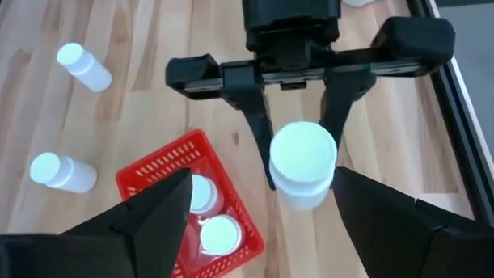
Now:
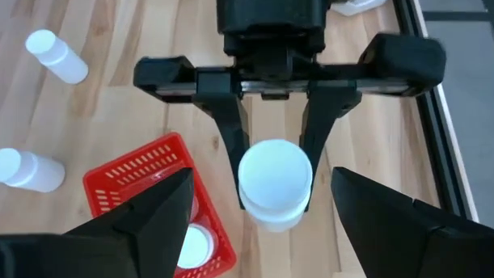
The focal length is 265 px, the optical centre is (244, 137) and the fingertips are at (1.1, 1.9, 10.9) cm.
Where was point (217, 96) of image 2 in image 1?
[242, 88]
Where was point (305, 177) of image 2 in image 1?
[330, 153]
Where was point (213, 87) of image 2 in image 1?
[238, 80]
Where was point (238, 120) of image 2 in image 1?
[263, 109]
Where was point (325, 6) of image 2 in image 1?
out of view
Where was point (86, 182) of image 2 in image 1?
[119, 180]
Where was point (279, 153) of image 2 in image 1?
[305, 133]
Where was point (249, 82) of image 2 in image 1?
[270, 74]
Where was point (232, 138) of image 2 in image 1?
[258, 125]
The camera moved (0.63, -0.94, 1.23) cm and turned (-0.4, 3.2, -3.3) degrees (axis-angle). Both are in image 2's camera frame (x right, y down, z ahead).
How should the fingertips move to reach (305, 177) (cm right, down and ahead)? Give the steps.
Match in image 1: (330, 153)
Lens distortion: small
Without the rotation = (330, 153) rotated by (0.4, -3.2, 3.3) degrees = (313, 155)
Disparity in y = 155 - 177 = -22 px
Pixels from centre = 155 - 137 = 18 px
Depth = (focal length × move down - pixels from centre × move ahead) / disparity = (265 × (-0.94) - 18 × 1.23) / (-22) = (-249.1 - 22.14) / (-22) = -271.24 / (-22) = 12.3 cm
Right of the camera = (x - centre x) × depth / focal length = (305 - 244) × 12.3 / 265 = 2.8 cm
Down from the camera = (y - centre y) × depth / focal length = (177 - 137) × 12.3 / 265 = 1.9 cm
Offset = (right, down, depth) - fingertips = (2.8, 1.9, 12.3) - (1.1, 1.9, 10.9) = (1.7, 0.0, 1.4) cm
If I closed now, would that point be between the fingertips? maybe
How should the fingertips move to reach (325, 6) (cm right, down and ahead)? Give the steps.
Match in image 1: out of view, so can't triangulate
Depth ≈ 11.3 cm
Right of the camera = (x - centre x) × depth / focal length = (325 - 244) × 11.3 / 265 = 3.5 cm
Down from the camera = (y - centre y) × depth / focal length = (6 - 137) × 11.3 / 265 = -5.6 cm
Offset = (right, down, depth) - fingertips = (3.5, -5.6, 11.3) - (1.1, 1.9, 10.9) = (2.4, -7.5, 0.4) cm
If I closed now, would that point be between the fingertips? no
